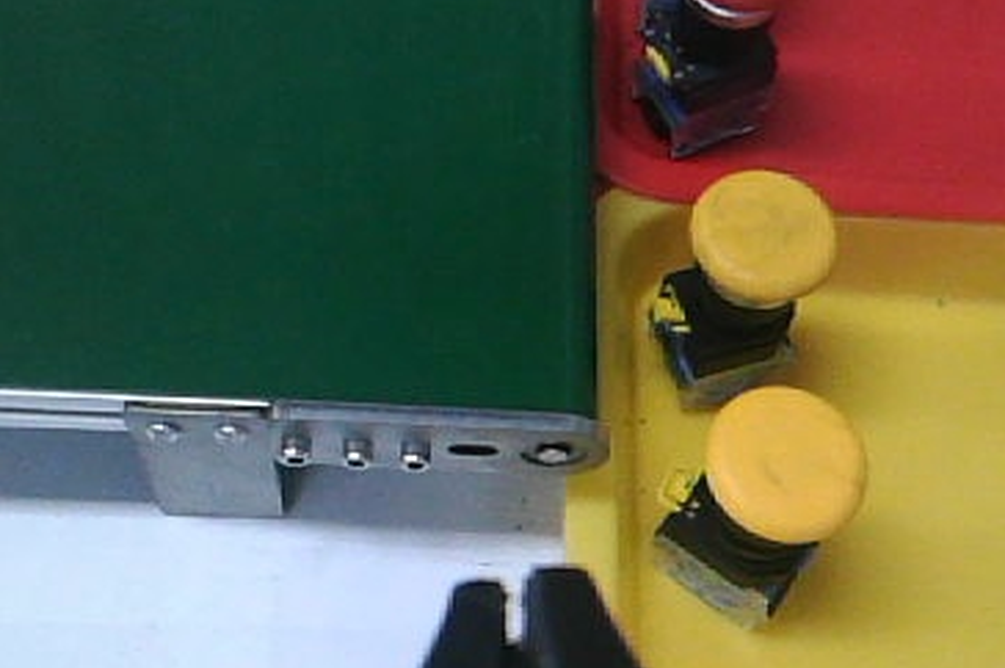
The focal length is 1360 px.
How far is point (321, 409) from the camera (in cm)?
31.6
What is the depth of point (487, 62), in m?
0.369
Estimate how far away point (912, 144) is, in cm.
44.6
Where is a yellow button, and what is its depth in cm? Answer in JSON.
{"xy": [782, 454], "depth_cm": 31.1}
